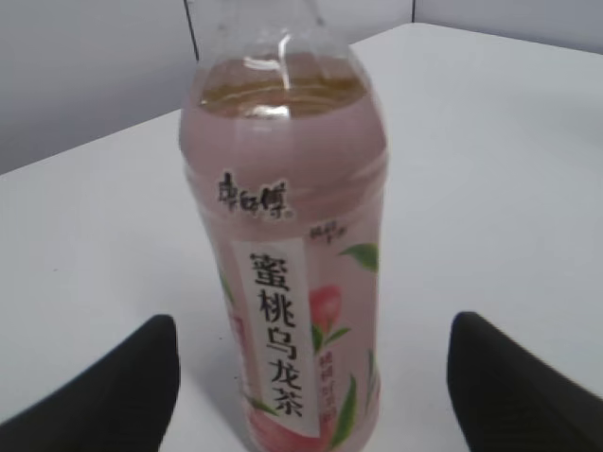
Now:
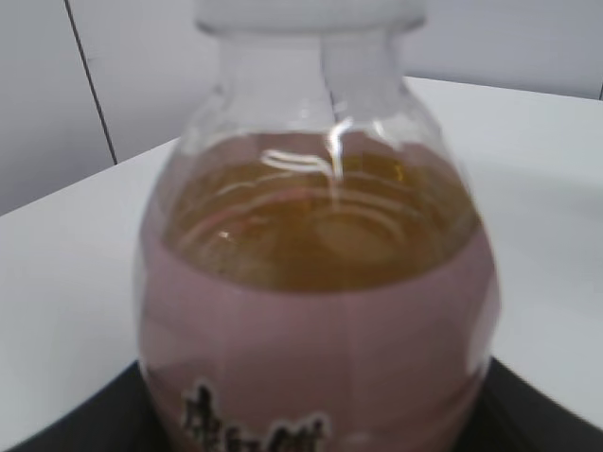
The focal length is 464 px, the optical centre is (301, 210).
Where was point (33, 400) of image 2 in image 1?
[141, 270]
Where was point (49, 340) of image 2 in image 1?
[153, 232]
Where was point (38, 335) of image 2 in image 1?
[145, 227]
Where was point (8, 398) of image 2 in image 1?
[124, 267]
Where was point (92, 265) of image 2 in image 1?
[185, 182]
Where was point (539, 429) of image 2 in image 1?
on the gripper
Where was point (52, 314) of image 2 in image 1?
[155, 214]
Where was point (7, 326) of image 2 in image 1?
[121, 219]
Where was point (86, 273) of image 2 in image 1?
[181, 188]
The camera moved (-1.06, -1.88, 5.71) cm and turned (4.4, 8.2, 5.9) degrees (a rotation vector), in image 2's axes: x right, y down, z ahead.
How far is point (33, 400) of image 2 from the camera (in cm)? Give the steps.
Same point in image 1: (141, 270)
Lens distortion: small
Corrected for the turn = (141, 270) rotated by (-4.4, -8.2, -5.9) degrees = (69, 333)
Shift in y = 333 - 400 = -67 px
Pixels from centre = 333 - 210 = 123 px
Depth = (focal length * move down - pixels from centre * move ahead) / shift = (464 * (-1.88) - 123 * 5.71) / (-67) = (-872.32 - 702.33) / (-67) = -1574.65 / (-67) = 23.5 cm
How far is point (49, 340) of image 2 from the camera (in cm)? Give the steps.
Same point in image 1: (153, 232)
Lens distortion: small
Corrected for the turn = (153, 232) rotated by (-4.4, -8.2, -5.9) degrees = (80, 290)
Shift in y = 290 - 340 = -50 px
Pixels from centre = 290 - 210 = 80 px
Depth = (focal length * move down - pixels from centre * move ahead) / shift = (464 * (-1.88) - 80 * 5.71) / (-50) = (-872.32 - 456.8) / (-50) = -1329.12 / (-50) = 26.6 cm
